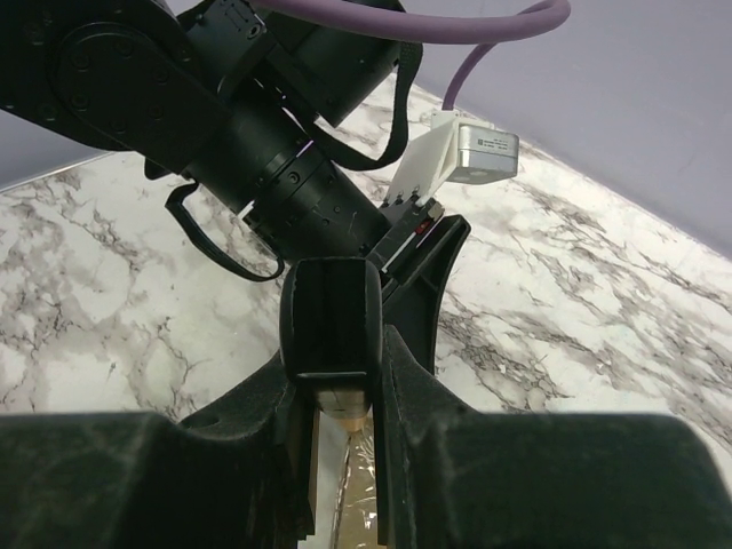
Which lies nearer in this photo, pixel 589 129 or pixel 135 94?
pixel 135 94

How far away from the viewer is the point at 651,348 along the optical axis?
39.2cm

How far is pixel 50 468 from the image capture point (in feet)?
0.105

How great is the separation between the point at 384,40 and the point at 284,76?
0.155ft

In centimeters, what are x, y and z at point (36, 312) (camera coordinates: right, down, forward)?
(-27.1, 2.8, 36.0)

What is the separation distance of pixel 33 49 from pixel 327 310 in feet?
0.434

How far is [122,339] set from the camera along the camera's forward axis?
0.352 metres

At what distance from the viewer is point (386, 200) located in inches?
10.80

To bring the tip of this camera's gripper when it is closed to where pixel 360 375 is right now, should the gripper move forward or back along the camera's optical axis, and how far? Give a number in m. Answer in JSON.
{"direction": "back", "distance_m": 0.065}

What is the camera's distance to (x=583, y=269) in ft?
1.476

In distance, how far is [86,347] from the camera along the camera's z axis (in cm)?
34.4

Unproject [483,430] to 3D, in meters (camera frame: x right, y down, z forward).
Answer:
(0.008, 0.011, 0.033)

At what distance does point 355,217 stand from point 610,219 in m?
0.399

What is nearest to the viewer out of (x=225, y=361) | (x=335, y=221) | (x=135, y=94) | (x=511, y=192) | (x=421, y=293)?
(x=135, y=94)

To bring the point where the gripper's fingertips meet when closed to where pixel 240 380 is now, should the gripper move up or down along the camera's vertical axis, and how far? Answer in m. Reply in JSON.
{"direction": "down", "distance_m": 0.058}

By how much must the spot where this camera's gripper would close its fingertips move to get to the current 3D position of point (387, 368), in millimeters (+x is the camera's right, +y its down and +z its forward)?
(10, 1, -48)

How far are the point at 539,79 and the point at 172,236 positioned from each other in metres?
0.467

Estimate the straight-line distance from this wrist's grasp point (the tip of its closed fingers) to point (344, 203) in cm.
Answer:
9.5

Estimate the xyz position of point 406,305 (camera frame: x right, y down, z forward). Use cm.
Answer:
(2.0, 1.5, 23.9)

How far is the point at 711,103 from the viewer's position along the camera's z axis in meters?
0.439

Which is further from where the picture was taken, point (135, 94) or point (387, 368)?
point (135, 94)

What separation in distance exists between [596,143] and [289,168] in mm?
467

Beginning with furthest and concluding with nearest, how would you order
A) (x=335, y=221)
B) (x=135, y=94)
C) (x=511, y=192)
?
(x=511, y=192) > (x=335, y=221) > (x=135, y=94)

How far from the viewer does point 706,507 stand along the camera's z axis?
3.0 centimetres

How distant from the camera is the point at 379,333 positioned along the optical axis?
8.5cm

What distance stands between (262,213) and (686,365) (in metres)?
0.381

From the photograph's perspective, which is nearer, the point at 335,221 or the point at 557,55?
the point at 335,221
